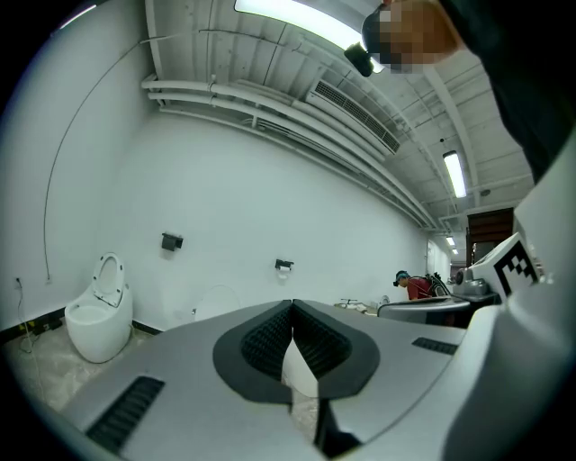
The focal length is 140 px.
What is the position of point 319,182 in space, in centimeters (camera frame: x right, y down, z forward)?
(40.1, -64.9, 171.2)

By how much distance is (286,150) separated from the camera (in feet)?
5.21

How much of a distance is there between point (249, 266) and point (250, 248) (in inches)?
7.04

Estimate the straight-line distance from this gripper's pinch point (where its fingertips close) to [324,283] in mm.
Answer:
1622

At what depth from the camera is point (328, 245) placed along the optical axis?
164.3 cm

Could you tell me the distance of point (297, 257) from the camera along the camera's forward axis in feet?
4.85

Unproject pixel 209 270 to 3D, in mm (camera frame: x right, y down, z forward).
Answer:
(-756, 369, 1149)

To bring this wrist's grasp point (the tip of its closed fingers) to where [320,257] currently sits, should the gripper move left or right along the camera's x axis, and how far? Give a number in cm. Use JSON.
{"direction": "right", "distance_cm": 36.7}

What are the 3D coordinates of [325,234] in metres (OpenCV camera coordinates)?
(0.442, 0.038, 1.645)

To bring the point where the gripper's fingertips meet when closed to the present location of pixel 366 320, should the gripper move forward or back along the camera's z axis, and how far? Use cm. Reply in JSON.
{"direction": "back", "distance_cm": 4.2}

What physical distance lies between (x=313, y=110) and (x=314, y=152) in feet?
1.97

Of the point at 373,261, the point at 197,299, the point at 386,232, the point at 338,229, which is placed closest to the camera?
the point at 197,299

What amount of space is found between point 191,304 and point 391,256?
3051mm

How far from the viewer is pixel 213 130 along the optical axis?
1267 mm

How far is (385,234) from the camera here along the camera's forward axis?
2126mm

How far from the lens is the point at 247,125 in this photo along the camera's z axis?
1.35 meters

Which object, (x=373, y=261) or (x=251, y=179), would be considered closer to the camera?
(x=251, y=179)

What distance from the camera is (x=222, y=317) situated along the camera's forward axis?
0.07 m

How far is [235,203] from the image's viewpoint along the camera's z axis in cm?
129.8

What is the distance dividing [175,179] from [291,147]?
1354 mm

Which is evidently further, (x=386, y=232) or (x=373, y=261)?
(x=386, y=232)

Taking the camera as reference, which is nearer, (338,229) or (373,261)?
(338,229)

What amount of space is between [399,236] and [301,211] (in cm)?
223.3

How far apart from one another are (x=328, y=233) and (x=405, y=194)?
1.81m

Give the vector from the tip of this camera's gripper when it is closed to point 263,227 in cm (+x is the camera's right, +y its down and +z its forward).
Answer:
(-27.8, -9.6, 127.1)

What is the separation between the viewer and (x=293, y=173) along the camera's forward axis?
1580mm

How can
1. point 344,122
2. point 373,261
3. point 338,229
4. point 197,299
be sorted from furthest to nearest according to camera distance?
point 373,261
point 338,229
point 344,122
point 197,299
